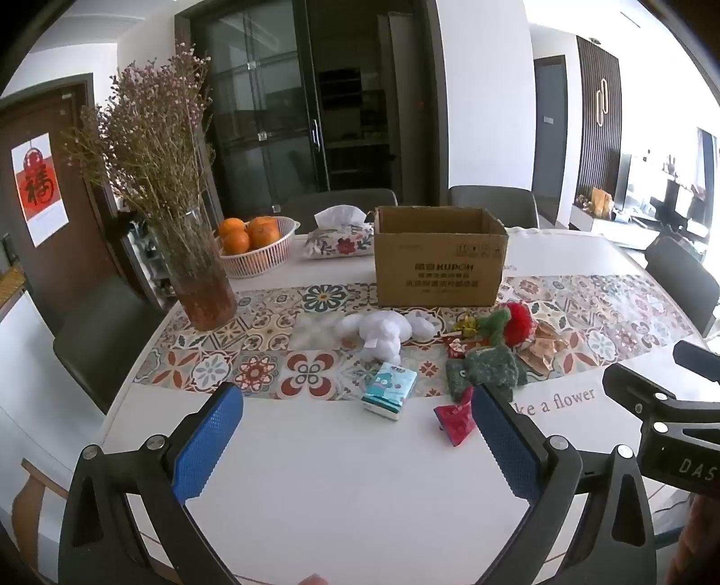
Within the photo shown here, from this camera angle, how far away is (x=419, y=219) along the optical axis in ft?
1.797

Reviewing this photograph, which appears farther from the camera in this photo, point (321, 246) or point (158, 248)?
point (321, 246)

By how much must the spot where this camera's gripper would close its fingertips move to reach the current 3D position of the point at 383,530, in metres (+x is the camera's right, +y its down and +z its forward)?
(0.030, 0.213, 0.100)

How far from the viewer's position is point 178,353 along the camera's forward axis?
1.562 ft

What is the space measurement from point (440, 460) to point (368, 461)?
89 millimetres

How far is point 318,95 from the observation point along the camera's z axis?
126.2 cm

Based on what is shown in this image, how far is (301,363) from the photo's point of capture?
1.438 ft

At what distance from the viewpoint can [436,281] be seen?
475 millimetres

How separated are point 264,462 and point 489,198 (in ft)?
3.191

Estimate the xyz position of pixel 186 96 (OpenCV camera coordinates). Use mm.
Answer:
(-276, -338, 285)

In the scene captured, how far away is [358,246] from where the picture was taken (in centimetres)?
67.2

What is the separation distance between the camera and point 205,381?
0.416 metres

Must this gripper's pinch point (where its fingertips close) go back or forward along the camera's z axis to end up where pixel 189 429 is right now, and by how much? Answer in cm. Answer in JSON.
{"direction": "back", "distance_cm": 6.0}

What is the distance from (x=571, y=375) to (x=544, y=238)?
567mm

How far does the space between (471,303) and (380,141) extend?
1.661 m

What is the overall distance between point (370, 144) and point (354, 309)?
1.609 metres

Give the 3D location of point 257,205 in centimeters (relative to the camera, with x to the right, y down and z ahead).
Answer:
(-68.0, -69.0, 172.4)

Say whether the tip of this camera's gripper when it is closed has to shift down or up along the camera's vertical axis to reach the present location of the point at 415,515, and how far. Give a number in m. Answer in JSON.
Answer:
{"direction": "down", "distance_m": 0.200}

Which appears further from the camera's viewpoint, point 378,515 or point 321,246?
point 321,246

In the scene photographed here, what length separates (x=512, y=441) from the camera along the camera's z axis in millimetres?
69

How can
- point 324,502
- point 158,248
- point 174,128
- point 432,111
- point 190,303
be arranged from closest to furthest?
point 324,502
point 174,128
point 158,248
point 190,303
point 432,111

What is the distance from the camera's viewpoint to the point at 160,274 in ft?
5.524

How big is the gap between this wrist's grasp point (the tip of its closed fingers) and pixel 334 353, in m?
0.325

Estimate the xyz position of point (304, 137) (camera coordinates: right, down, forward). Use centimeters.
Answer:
(-31.5, -102.3, 143.1)

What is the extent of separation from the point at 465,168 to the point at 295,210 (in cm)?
114.2

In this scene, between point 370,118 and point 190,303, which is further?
point 370,118

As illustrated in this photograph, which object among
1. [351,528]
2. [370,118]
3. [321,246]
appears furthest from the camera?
[370,118]
